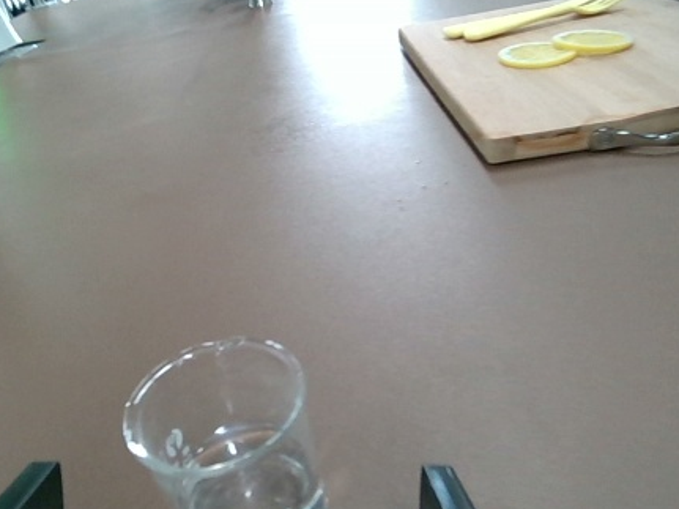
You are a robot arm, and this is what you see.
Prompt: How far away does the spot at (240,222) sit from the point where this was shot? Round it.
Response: About 0.37 meters

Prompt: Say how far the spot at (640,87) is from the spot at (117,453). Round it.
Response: About 0.39 meters

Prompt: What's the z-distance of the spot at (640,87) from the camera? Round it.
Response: About 0.42 meters

